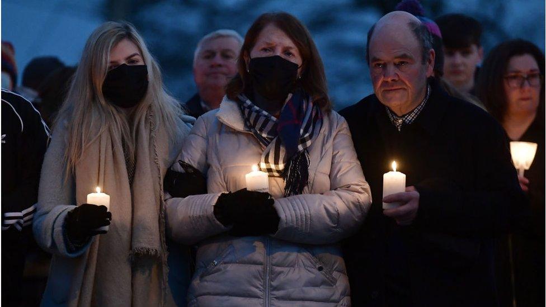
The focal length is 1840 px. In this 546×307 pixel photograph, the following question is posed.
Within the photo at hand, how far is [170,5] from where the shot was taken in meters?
21.6

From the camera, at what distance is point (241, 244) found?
915 centimetres

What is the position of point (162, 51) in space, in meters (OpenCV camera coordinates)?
(-1.26, -1.17, 20.89)

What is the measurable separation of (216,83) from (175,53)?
6.95 metres

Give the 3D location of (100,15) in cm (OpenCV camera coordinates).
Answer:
(-198, -158, 2108)

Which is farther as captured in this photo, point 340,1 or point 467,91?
point 340,1

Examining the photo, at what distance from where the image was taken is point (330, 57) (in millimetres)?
20406

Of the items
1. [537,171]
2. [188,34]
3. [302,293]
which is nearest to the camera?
[302,293]

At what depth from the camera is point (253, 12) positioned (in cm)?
2181

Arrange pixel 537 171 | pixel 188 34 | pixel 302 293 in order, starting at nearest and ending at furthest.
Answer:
pixel 302 293 → pixel 537 171 → pixel 188 34

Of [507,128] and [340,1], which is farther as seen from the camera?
[340,1]

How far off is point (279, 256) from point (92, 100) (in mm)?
1671

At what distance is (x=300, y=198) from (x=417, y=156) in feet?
2.79

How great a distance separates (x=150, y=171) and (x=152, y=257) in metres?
0.47

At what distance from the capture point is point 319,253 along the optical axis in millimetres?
9211

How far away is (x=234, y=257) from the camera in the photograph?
9062 mm

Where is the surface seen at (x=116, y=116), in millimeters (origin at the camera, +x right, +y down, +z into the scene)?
(-855, -202, 10039)

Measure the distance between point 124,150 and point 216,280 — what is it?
1397 millimetres

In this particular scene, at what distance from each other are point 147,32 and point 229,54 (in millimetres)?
6772

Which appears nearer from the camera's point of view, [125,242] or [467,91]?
[125,242]

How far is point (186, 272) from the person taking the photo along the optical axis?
995 cm

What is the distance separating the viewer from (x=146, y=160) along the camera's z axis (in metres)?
9.90

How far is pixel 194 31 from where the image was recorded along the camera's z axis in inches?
835
